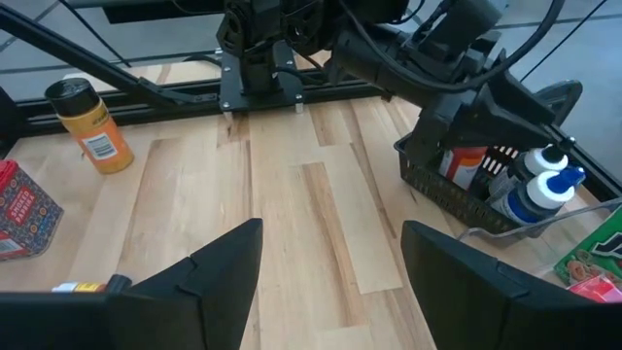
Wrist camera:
If the white cap at (549,199) got shoved away from the orange bottle at (72,96), would it move to the right from the camera's view?
yes
If a cloth is pulled across the picture starting from the left edge, which gets covered first: the orange bottle at (72,96) or the white cap at (549,199)?
the orange bottle
Scrolling through this picture from its upper end, which of the orange bottle at (72,96) or the white cap at (549,199) do you come across first?
the orange bottle
